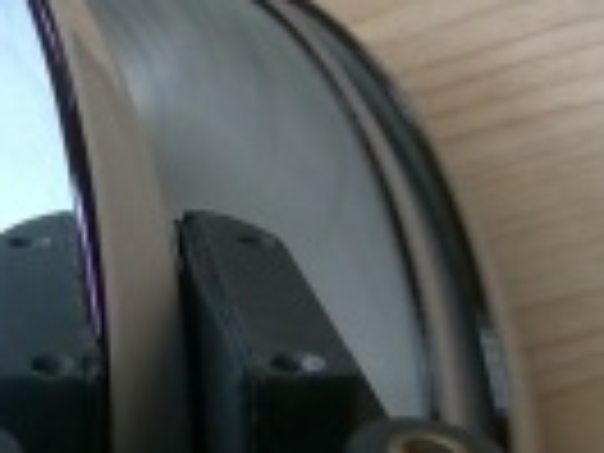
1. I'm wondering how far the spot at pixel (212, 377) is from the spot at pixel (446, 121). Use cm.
Approx. 8.4 cm
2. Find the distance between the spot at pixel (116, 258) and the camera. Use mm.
Approx. 89 mm
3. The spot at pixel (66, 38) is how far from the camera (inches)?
Approx. 3.8 in
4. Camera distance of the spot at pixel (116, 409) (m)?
Approx. 0.080 m
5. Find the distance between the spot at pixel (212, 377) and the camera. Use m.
Approx. 0.085 m
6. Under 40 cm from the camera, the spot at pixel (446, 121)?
Yep
